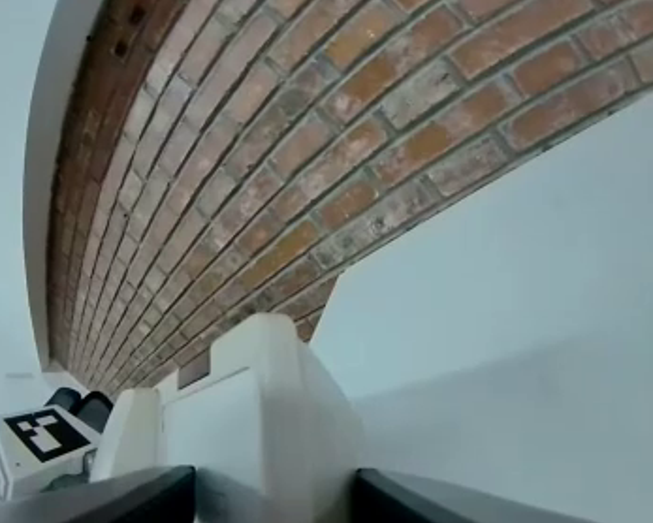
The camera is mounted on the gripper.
Using depth, how far is the spot at pixel column 467, row 275 from the spot at pixel column 360, row 249? Tell me briefly.

Straight line: 10.0 inches.

Give me the depth of the spot at pixel column 467, row 275. Tell me briefly.

Somewhere near 11.5 inches.

Estimate how far the spot at pixel column 381, row 256 lies from the spot at pixel column 409, row 358 in the physical scene. Tell me briefly.

Close to 9.9 inches.

How much distance separates the camera from the spot at pixel column 441, row 192? Tell me briefly.

About 17.7 inches from the camera.

In this photo, does the spot at pixel column 507, row 209 lie less than 25 inches from the point the shot was taken from?

yes

Say which is more distant from the camera: the spot at pixel column 381, row 256 or the spot at pixel column 79, row 256. Tell me briefly.

That's the spot at pixel column 79, row 256.

How far away from the viewer does the spot at pixel column 409, row 358 sit? Tell me briefly.

The camera is 9.9 inches from the spot at pixel column 409, row 358.

i need the depth for the spot at pixel column 360, row 249
Tell me briefly.

Roughly 20.8 inches from the viewpoint.

